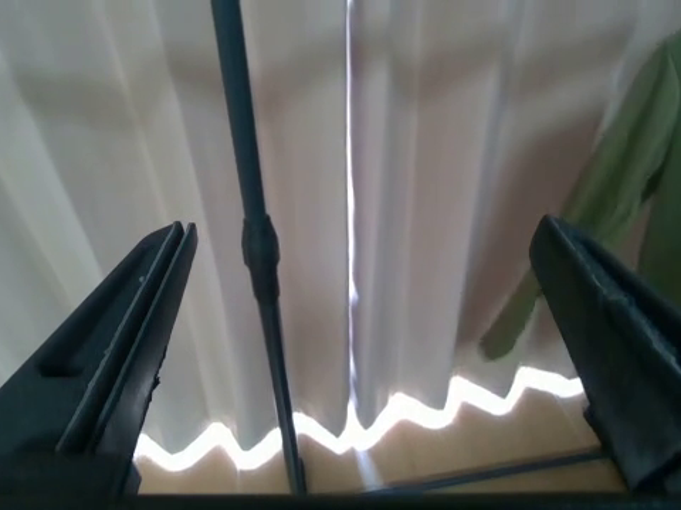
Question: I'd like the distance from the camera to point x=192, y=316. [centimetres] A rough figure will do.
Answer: 82 cm

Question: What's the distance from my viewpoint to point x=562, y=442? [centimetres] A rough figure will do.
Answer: 108 cm

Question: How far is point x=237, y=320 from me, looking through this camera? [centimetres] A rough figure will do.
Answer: 80 cm

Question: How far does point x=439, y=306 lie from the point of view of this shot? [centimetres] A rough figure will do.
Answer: 88 cm

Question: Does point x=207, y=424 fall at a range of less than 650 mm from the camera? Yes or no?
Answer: no

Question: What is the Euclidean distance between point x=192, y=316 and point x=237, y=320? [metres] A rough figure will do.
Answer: 0.09 m

